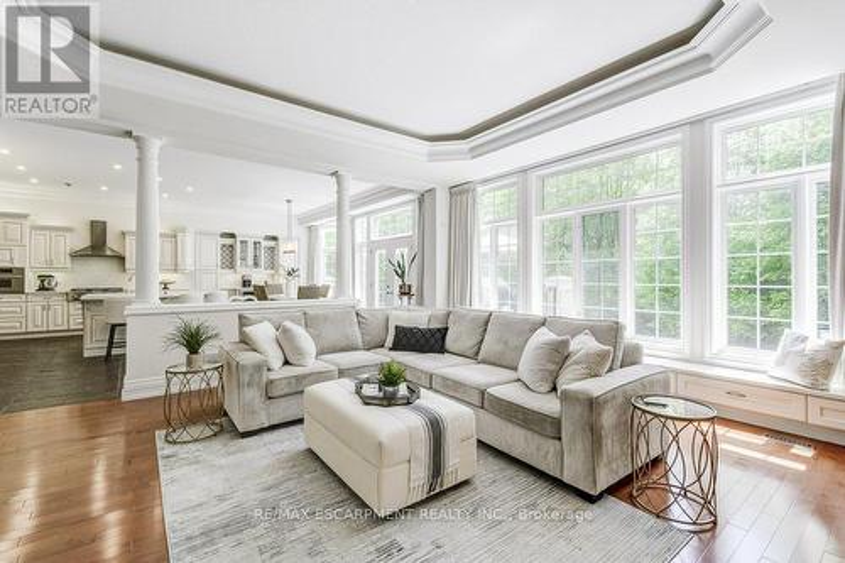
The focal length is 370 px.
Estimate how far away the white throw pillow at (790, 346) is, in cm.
304.1
